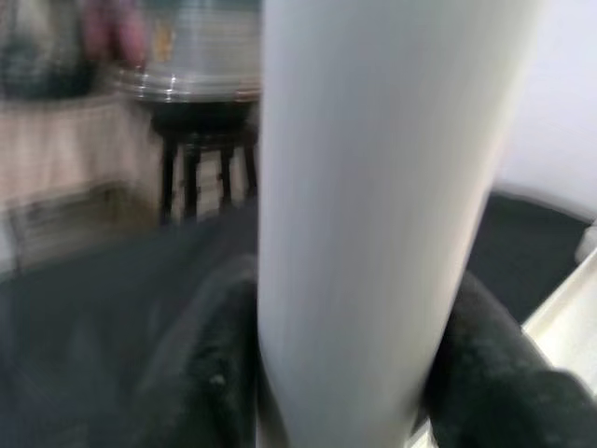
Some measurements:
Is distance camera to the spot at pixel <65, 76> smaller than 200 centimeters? Yes.
